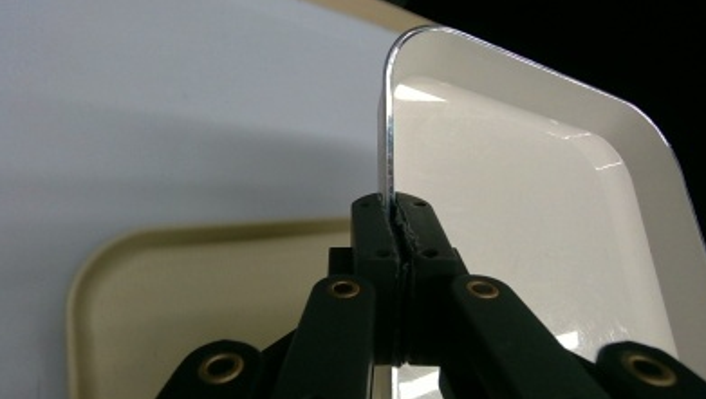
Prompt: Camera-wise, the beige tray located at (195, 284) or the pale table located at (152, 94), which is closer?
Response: The beige tray.

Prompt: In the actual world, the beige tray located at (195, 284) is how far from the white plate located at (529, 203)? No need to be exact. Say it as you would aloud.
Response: Fifteen centimetres.

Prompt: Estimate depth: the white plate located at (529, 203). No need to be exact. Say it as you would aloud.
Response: Sixteen centimetres.

